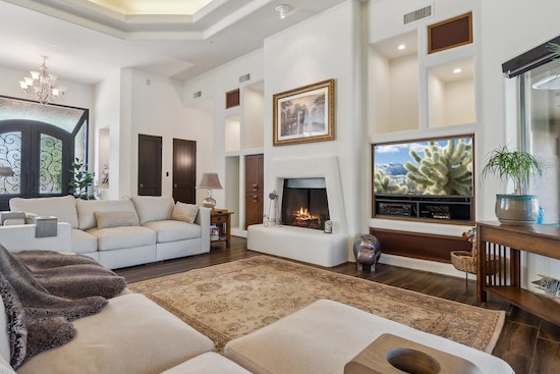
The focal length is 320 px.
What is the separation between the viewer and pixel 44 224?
2.94 meters

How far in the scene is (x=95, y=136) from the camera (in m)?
8.18

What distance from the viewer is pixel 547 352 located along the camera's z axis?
2188mm

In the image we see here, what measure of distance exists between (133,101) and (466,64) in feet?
21.2

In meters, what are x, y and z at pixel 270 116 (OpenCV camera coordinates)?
(-0.19, -1.27, 5.70)

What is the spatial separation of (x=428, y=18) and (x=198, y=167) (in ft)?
20.4

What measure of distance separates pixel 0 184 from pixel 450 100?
9.13 meters

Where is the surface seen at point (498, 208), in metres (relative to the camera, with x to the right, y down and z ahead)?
(1.99, 0.19, 3.02)

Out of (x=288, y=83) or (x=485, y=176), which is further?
(x=288, y=83)

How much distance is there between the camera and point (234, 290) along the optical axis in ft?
10.5

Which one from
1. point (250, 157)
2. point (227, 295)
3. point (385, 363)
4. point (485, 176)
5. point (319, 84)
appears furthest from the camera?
point (250, 157)

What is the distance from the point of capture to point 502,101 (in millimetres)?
3419

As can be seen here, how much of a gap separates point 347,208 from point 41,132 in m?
7.50

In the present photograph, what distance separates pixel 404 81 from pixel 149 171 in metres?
5.78

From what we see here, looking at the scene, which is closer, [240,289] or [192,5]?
[240,289]

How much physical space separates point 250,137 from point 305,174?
82.4 inches

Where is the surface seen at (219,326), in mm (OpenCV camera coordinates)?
(-464, 1055, 2407)

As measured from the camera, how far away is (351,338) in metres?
1.39

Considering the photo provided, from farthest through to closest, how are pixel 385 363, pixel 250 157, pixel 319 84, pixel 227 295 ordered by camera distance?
pixel 250 157 > pixel 319 84 > pixel 227 295 > pixel 385 363

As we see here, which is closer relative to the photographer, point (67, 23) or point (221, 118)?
point (67, 23)

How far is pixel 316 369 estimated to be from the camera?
3.93ft

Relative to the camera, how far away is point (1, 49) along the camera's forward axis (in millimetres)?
5871

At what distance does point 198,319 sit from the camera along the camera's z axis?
2.51 metres
